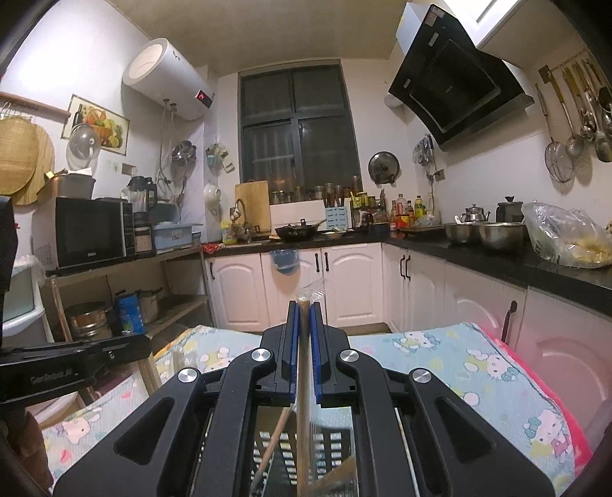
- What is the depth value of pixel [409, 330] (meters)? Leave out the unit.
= 1.095
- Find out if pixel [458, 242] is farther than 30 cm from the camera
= Yes
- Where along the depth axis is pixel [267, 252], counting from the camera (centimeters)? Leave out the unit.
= 156.7
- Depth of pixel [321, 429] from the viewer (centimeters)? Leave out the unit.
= 14.5
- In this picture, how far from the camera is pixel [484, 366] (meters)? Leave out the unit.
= 0.298
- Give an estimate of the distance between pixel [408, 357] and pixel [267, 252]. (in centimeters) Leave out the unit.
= 126.7
